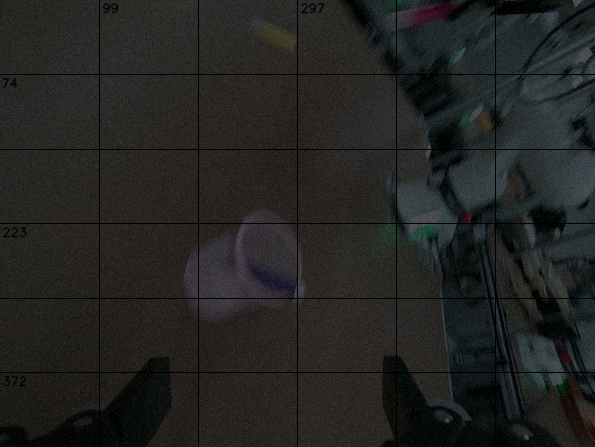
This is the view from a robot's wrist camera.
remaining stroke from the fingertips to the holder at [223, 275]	20 cm.
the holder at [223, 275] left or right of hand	Left.
